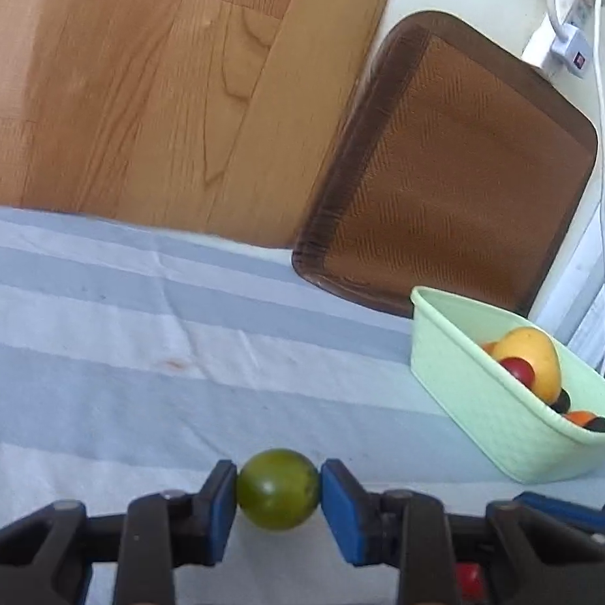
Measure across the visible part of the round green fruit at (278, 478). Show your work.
Real span ≈ 2.6 cm
Edges: (278, 448), (278, 530)
Span in the image = 530 − 448 = 82 px
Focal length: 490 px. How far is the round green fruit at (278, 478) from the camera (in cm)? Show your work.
Distance from the camera = focal length × real span / span in the image = 490 × 2.6 / 82 = 15.5 cm
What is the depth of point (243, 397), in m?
0.240
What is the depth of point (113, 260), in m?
0.333
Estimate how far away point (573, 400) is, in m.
0.362
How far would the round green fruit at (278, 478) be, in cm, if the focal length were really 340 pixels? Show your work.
Distance from the camera = focal length × real span / span in the image = 340 × 2.6 / 82 = 10.8 cm
